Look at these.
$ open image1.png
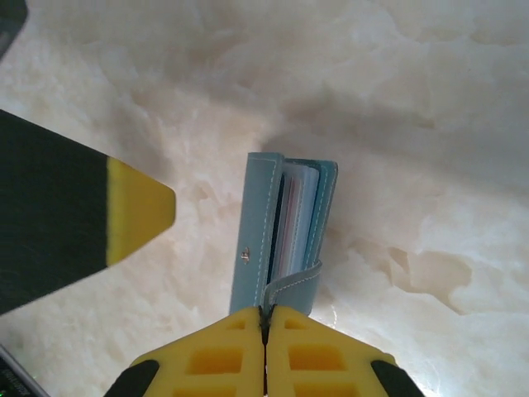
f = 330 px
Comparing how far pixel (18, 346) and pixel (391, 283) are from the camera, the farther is pixel (18, 346).
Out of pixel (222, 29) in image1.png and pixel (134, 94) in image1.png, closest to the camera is pixel (222, 29) in image1.png.
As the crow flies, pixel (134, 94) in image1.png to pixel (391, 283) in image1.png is 8.9 inches.
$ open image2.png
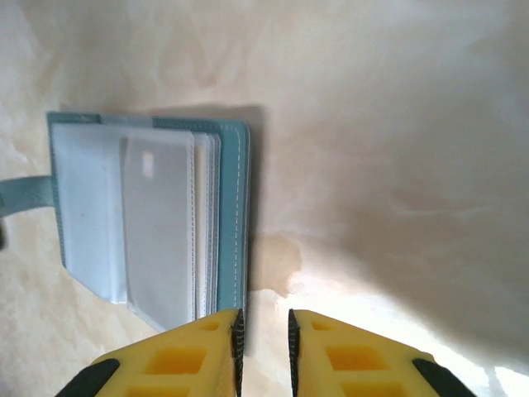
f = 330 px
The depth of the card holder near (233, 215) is 4.8 inches.
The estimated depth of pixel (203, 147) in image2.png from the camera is 4.7 inches.
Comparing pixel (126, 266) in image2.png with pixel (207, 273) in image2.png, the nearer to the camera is pixel (207, 273) in image2.png.
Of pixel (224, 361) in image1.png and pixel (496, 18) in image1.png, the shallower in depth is pixel (224, 361) in image1.png.
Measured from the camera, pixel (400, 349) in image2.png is 2.6 inches away.
